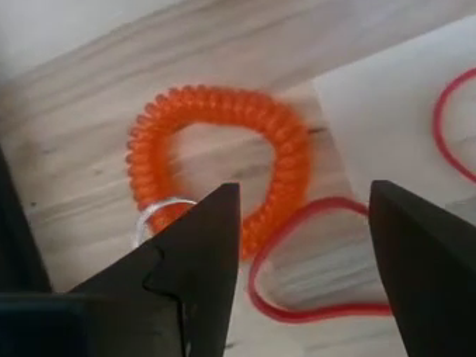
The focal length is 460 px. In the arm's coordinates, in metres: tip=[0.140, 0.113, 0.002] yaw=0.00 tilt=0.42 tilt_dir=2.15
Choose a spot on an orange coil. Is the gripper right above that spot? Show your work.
Orange coil: pixel (191, 104)
Going straight down, the gripper lands at: (319, 191)
Error right in the picture ≈ -0.036 m
Error up in the picture ≈ 0.024 m
Picture right, in the arm's axes = (cos(yaw), sin(yaw)) = (cos(0.00), sin(0.00)) = (1.000, 0.000)
Picture up, in the arm's axes = (-sin(yaw), cos(yaw)) = (0.000, 1.000)
Move = error right * picture right + error up * picture up = -0.036 * (1.000, 0.000) + 0.024 * (0.000, 1.000) = (-0.036, 0.024) m
Target = tip + move = (0.140, 0.113) + (-0.036, 0.024) = (0.104, 0.137) m
Distance to move = sqrt((-0.036)^2 + 0.024^2) = 0.043 m
Lined up (within 0.02 m)? 0.043 >= 0.02, so no
